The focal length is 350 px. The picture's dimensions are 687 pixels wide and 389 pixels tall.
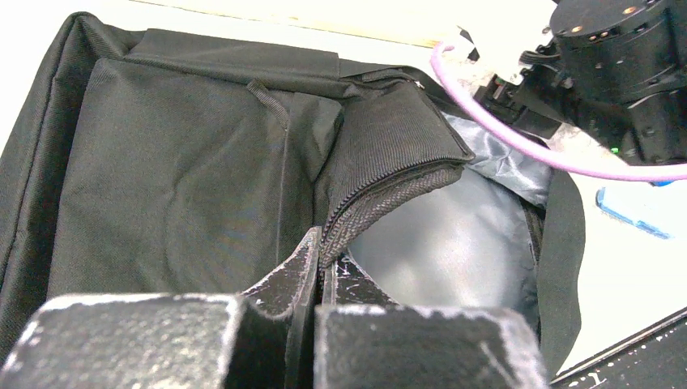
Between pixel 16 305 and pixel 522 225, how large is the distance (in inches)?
14.89

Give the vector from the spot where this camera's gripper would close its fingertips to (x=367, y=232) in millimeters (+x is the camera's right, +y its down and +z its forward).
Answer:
(27, 13, 147)

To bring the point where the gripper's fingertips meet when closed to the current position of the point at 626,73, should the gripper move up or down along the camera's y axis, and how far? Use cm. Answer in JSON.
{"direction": "up", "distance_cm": 8.3}

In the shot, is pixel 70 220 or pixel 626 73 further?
pixel 70 220

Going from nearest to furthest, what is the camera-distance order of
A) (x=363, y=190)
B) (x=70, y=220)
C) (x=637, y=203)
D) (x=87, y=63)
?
(x=363, y=190), (x=70, y=220), (x=87, y=63), (x=637, y=203)

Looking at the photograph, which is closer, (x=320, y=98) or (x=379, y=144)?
(x=379, y=144)

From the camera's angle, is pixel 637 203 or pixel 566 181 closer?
pixel 566 181

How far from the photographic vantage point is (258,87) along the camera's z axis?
0.295m

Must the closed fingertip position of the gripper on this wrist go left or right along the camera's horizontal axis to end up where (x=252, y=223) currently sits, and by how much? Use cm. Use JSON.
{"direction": "left", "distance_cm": 6.2}

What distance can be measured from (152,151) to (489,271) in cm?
29.0

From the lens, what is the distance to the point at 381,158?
0.397 ft

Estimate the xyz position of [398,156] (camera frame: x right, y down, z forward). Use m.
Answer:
(0.019, -0.014, 0.119)

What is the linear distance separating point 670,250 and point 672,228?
0.023 meters

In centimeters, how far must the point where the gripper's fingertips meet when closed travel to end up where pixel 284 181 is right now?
13.0

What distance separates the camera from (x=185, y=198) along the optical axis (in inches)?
10.16

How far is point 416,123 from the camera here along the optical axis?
13.7 cm

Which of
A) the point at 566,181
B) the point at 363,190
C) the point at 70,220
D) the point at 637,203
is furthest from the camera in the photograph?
the point at 637,203

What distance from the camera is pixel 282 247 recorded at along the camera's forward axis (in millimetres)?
255

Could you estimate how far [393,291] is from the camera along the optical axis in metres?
0.284

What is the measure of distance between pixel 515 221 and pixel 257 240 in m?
0.231

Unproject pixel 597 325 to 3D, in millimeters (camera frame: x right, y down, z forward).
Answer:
(236, 119, 320)

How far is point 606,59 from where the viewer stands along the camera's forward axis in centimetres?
18.2

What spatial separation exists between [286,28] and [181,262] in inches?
11.05

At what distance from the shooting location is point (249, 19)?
1.267ft

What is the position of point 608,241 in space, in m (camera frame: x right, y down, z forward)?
(0.272, 0.045, 0.353)

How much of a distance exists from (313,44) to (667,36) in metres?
0.304

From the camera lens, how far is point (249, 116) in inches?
11.40
